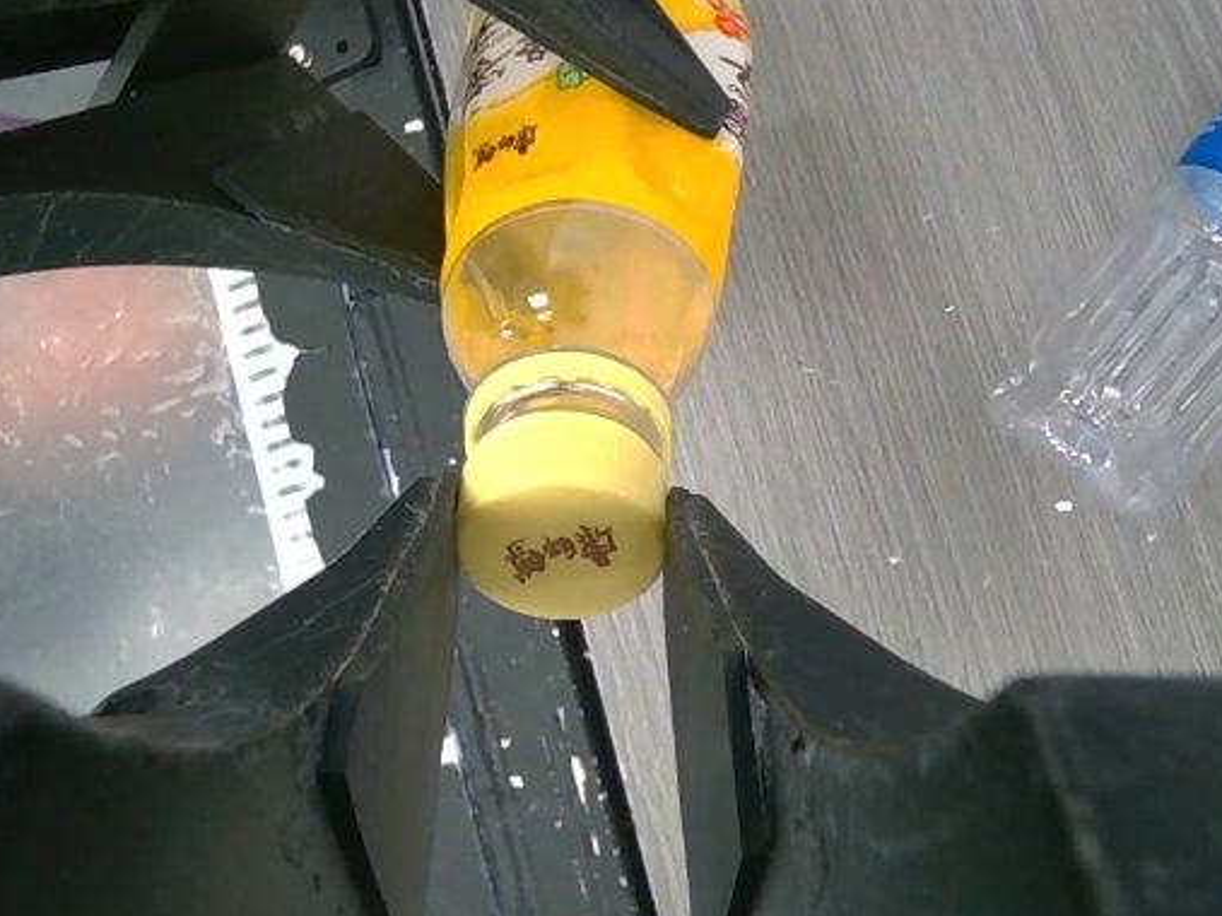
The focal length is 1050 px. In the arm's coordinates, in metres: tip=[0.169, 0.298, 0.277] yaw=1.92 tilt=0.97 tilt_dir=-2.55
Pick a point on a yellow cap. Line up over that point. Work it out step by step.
Yellow cap: at (565, 473)
Spot straight below the gripper: (560, 504)
Offset right in the picture ≈ 0.006 m
Offset up in the picture ≈ 0.005 m
Picture right, in the arm's axes = (cos(yaw), sin(yaw)) = (cos(1.92), sin(1.92)) = (-0.342, 0.940)
Picture up, in the arm's axes = (-sin(yaw), cos(yaw)) = (-0.940, -0.342)
Move = offset right × picture right + offset up × picture up = 0.006 × (-0.342, 0.940) + 0.005 × (-0.940, -0.342) = (-0.007, 0.004) m
Target = tip + move = (0.169, 0.298) + (-0.007, 0.004) = (0.162, 0.302) m
Distance to move = √((-0.007)² + 0.004²) = 0.008 m
Lined up before moving (within 0.02 m)? 0.008 < 0.02, so yes
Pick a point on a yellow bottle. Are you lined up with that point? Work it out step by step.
Yellow bottle: at (594, 191)
Spot straight below the gripper: (560, 504)
Offset right in the picture ≈ -0.001 m
Offset up in the picture ≈ 0.049 m
Picture right, in the arm's axes = (cos(yaw), sin(yaw)) = (cos(1.92), sin(1.92)) = (-0.342, 0.940)
Picture up, in the arm's axes = (-sin(yaw), cos(yaw)) = (-0.940, -0.342)
Move = offset right × picture right + offset up × picture up = -0.001 × (-0.342, 0.940) + 0.049 × (-0.940, -0.342) = (-0.046, -0.018) m
Target = tip + move = (0.169, 0.298) + (-0.046, -0.018) = (0.123, 0.280) m
Distance to move = √((-0.046)² + (-0.018)²) = 0.049 m
Lined up (within 0.02 m)? 0.049 ≥ 0.02, so no
